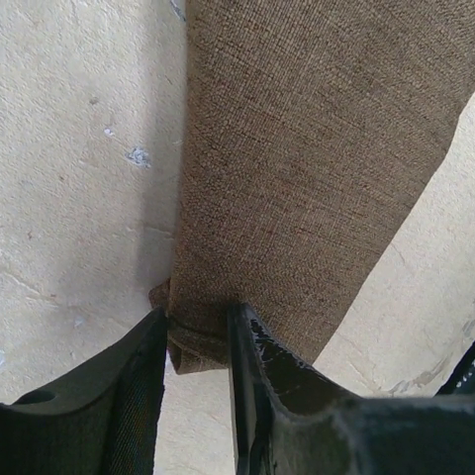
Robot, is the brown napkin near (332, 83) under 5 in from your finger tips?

Yes

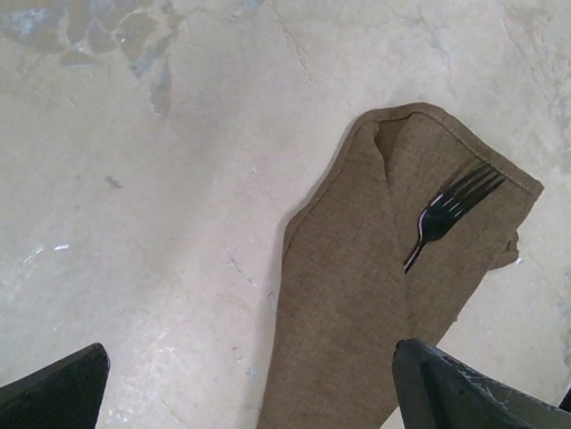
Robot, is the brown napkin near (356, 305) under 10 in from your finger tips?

Yes

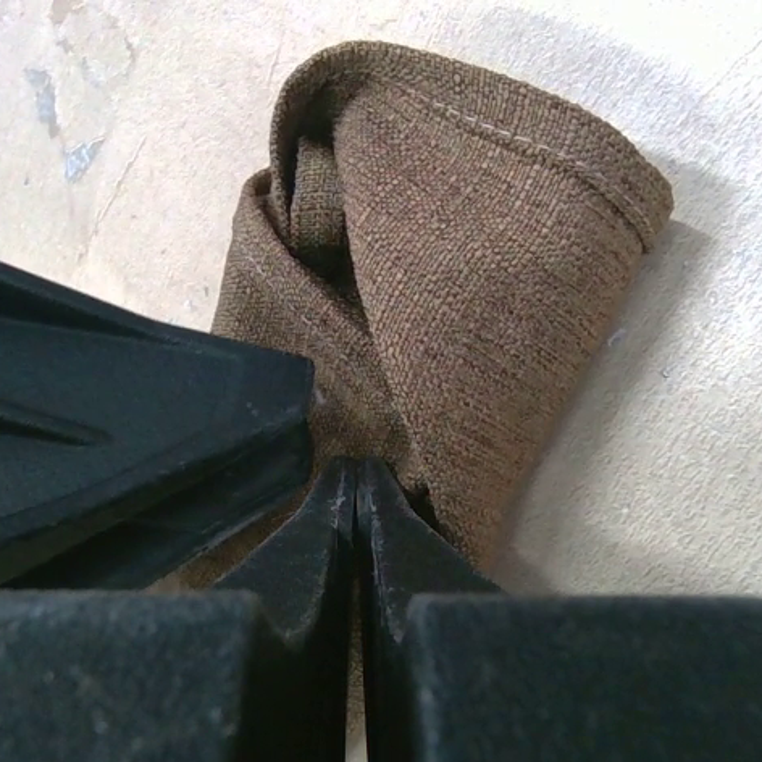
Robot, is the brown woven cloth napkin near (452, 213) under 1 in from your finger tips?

No

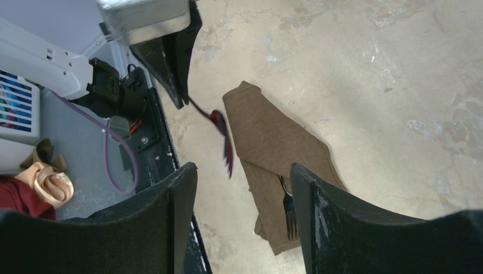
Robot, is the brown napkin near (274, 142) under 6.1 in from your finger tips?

No

